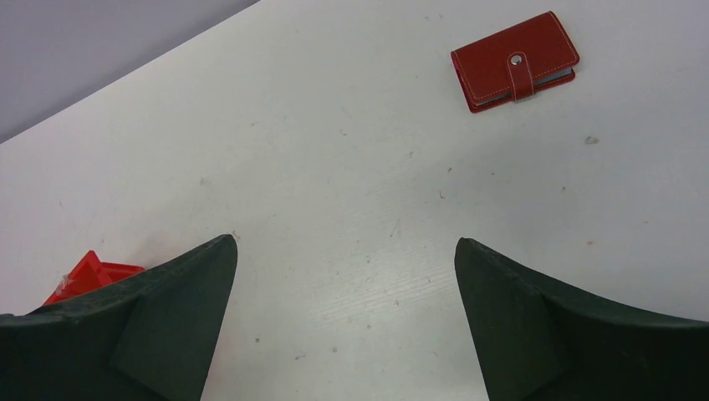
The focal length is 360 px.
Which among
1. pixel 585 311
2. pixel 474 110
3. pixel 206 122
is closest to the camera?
pixel 585 311

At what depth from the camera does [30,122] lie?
0.692 metres

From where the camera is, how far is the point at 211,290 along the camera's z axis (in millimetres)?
123

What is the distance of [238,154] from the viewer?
48.4 cm

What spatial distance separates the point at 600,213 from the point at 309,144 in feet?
1.024

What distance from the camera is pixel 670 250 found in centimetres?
29.5

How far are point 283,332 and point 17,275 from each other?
0.506 m

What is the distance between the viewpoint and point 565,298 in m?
0.083

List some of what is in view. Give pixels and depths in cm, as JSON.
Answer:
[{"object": "card holder", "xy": [515, 61], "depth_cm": 35.9}]

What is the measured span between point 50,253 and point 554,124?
72.8cm

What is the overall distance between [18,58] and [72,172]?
0.616 ft

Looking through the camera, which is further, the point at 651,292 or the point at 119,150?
the point at 119,150

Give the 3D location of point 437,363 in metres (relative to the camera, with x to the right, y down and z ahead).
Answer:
(0.080, 0.152, 0.335)

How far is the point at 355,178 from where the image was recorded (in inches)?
16.30

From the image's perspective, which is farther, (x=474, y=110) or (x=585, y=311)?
(x=474, y=110)

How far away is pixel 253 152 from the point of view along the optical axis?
1.559ft

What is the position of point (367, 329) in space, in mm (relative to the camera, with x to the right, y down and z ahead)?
(16, 131, 366)

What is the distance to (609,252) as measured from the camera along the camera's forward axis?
1.016 feet
